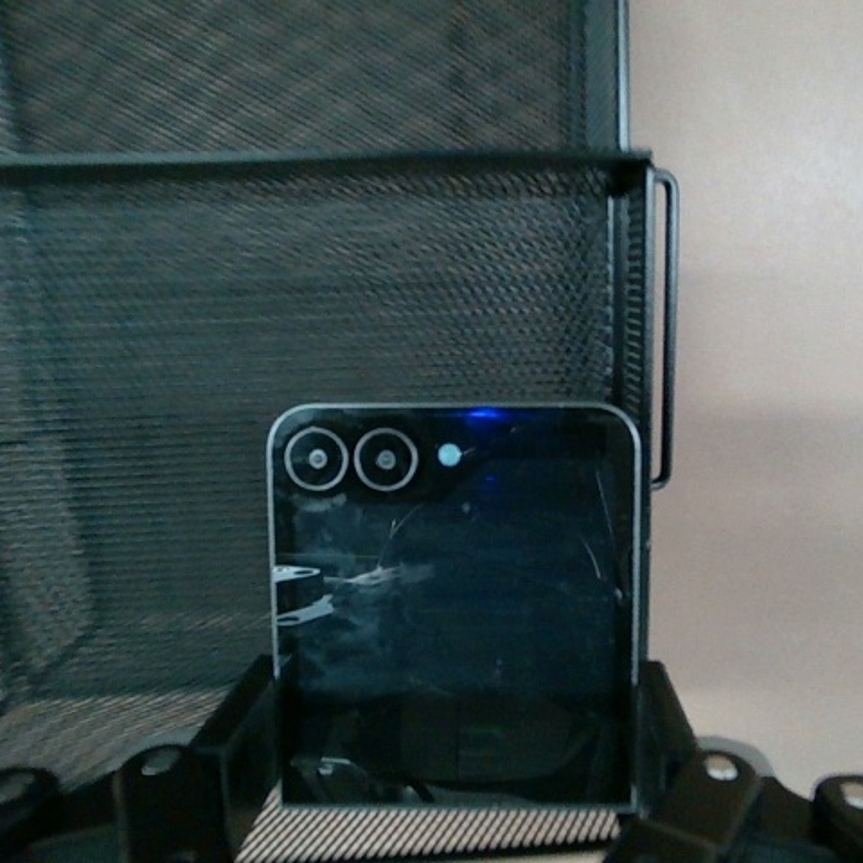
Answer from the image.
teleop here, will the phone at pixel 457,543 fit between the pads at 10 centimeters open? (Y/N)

Y

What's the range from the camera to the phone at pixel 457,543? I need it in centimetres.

13.8 centimeters

